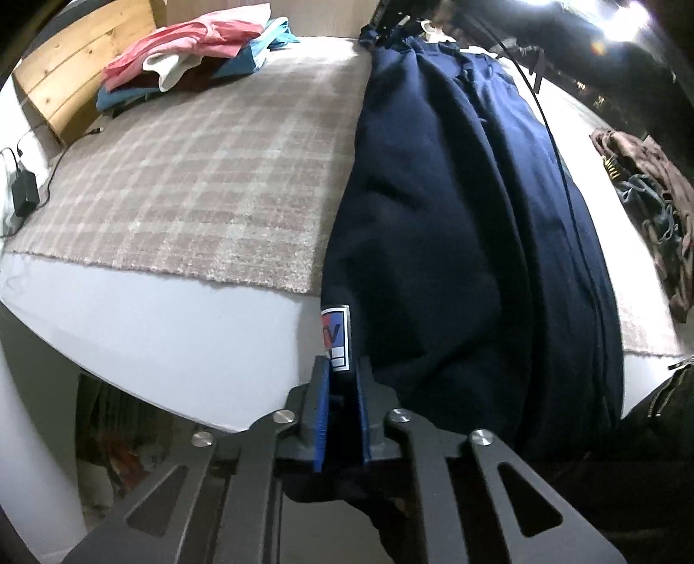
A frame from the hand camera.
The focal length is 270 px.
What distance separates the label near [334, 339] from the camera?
around 12.0cm
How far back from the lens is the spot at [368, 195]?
around 15.2cm
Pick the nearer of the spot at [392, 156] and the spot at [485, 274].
the spot at [485, 274]
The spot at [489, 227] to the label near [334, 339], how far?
around 11.9cm
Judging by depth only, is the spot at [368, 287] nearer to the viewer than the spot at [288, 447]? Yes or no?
no
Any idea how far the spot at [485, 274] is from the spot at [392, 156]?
around 9.7cm
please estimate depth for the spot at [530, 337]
around 12.6cm
